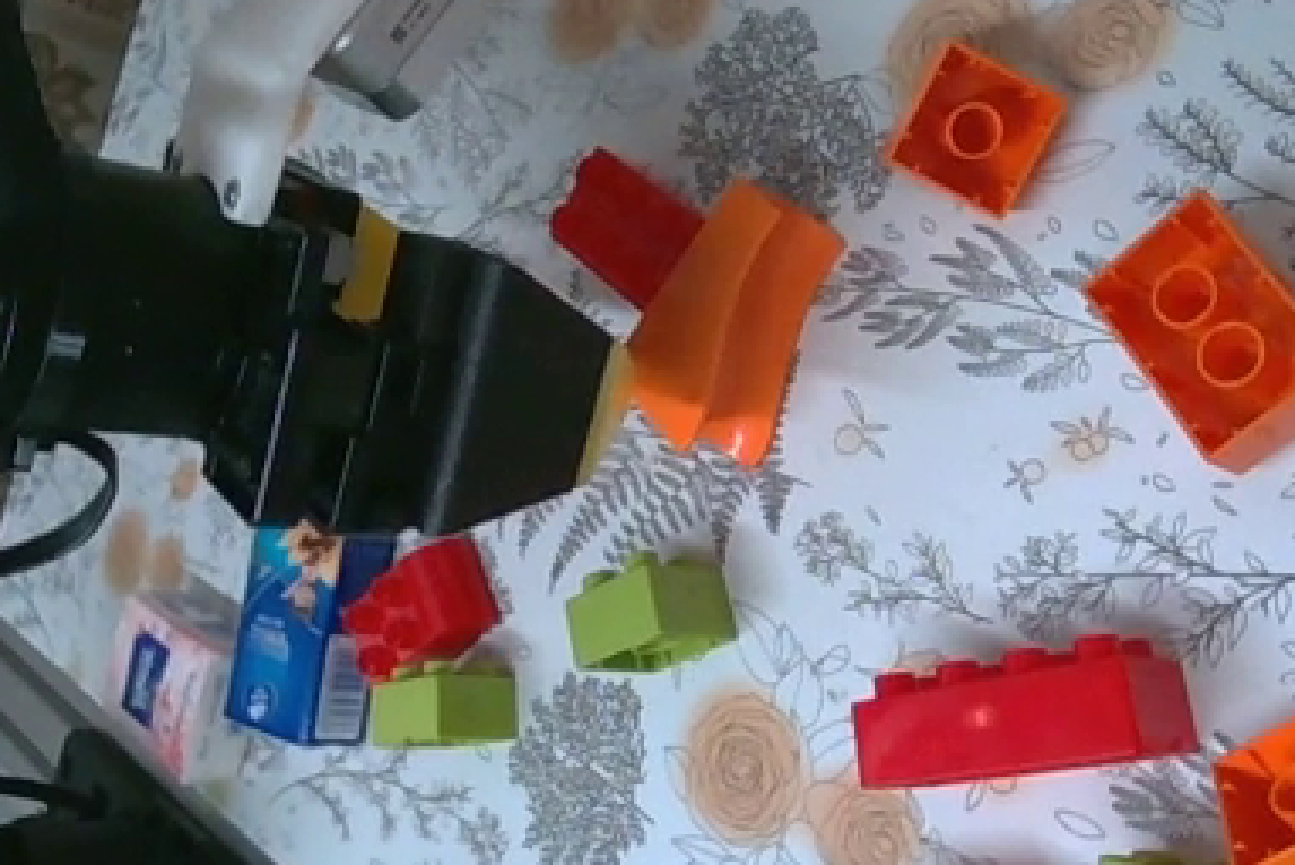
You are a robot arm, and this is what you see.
Prompt: Give me the range from the camera to the small red lego at pixel <1035, 710>.
Response: 10.3 inches

Prompt: Figure out the length of the small red lego at pixel <1035, 710>.
Response: 2.7 inches

Prompt: Teleop here, how wide is the small red lego at pixel <1035, 710> so I can set the jaws?
Response: 0.9 inches

